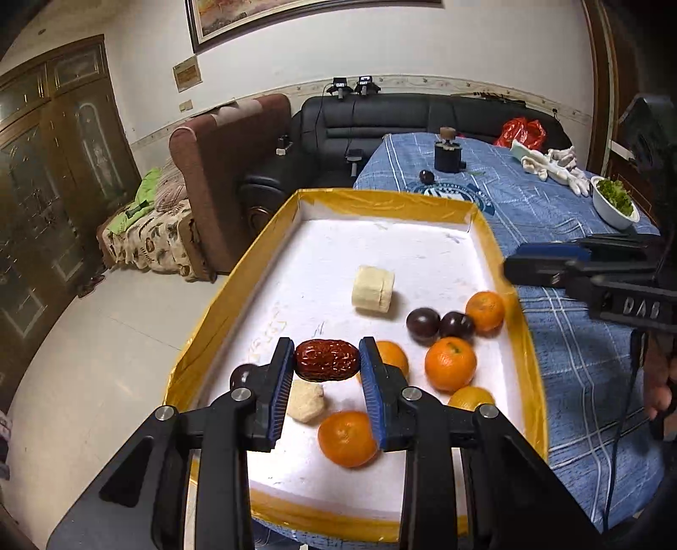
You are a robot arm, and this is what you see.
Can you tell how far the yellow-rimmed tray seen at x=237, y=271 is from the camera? Roughly 8.4 in.
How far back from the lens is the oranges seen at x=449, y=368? Close to 5.6 in.
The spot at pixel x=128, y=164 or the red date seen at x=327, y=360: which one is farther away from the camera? That's the spot at pixel x=128, y=164.
